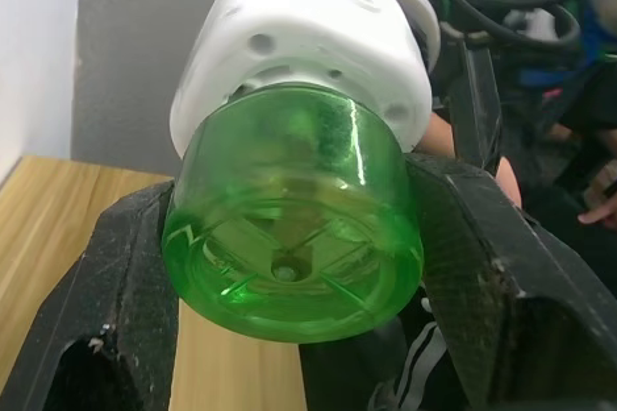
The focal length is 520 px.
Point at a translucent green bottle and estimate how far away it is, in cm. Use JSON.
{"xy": [292, 244], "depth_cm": 8.7}
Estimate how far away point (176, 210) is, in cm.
8.7
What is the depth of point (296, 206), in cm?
8.1
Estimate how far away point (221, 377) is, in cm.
36.1
